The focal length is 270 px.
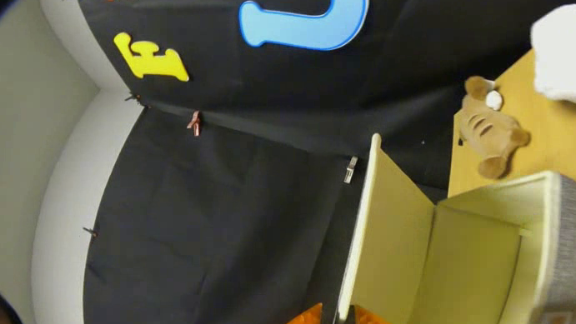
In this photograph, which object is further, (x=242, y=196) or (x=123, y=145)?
(x=123, y=145)

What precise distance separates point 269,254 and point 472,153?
83.0 cm

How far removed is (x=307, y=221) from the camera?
1.043 m

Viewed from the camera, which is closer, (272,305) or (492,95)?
(492,95)

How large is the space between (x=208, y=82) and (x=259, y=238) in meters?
0.740

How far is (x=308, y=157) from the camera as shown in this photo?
1.157m

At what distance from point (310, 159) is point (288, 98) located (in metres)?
0.324

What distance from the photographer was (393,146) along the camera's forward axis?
937mm

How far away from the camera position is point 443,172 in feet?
2.753

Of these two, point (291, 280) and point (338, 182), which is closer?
point (291, 280)

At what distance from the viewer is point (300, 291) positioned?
935 millimetres

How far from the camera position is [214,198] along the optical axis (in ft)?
3.802

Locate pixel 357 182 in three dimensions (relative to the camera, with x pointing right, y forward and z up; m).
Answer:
(0.276, 1.069, -0.094)

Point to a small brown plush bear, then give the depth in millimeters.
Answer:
[492,132], 384 millimeters

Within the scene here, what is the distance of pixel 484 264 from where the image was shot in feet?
0.745

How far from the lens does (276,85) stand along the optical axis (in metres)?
0.911

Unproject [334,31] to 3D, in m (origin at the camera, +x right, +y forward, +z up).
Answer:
(0.095, 0.594, 0.371)

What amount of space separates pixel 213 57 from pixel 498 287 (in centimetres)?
100.0
